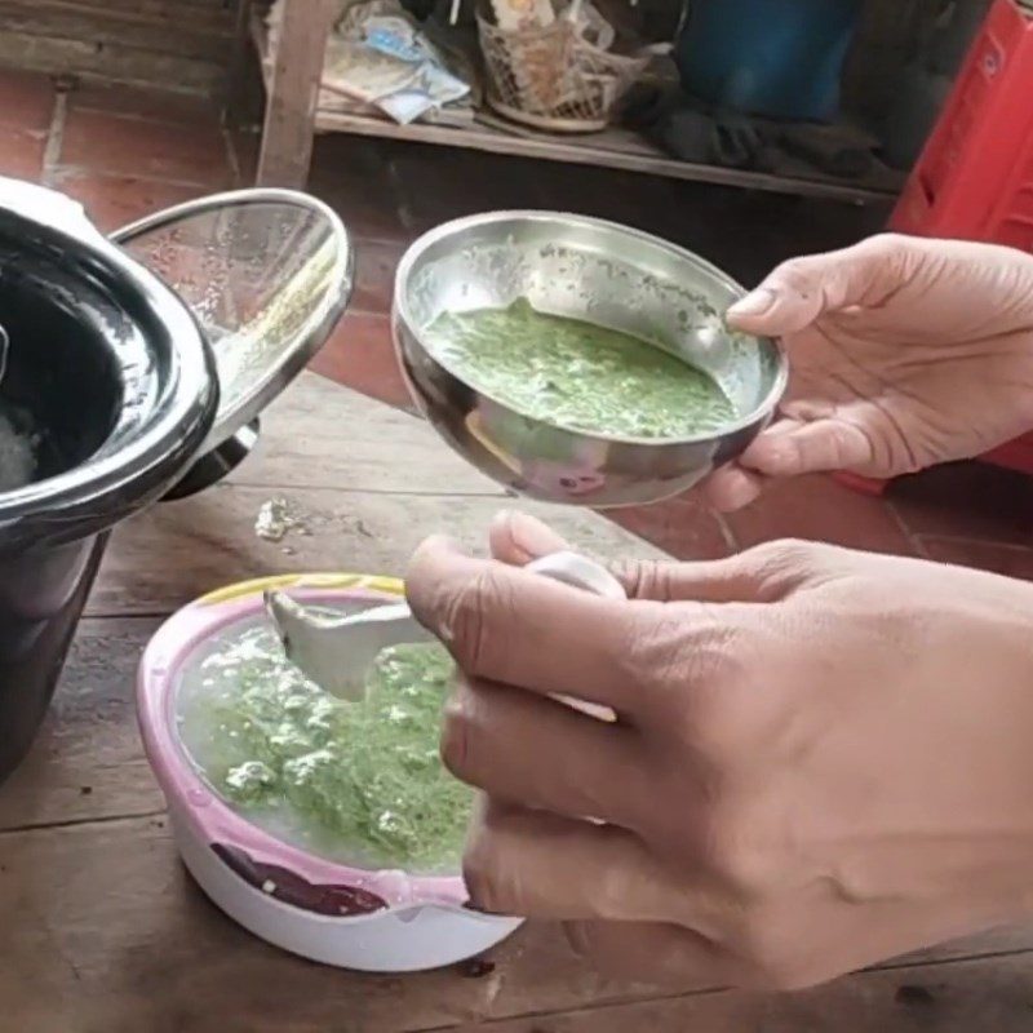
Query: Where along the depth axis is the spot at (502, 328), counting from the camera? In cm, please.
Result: 88.9
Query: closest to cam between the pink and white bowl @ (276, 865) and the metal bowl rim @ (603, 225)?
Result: pink and white bowl
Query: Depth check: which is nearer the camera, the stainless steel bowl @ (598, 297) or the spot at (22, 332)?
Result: spot at (22, 332)
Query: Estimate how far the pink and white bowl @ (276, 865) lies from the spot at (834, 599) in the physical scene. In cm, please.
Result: 19.8
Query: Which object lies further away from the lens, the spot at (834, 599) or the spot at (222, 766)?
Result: spot at (222, 766)
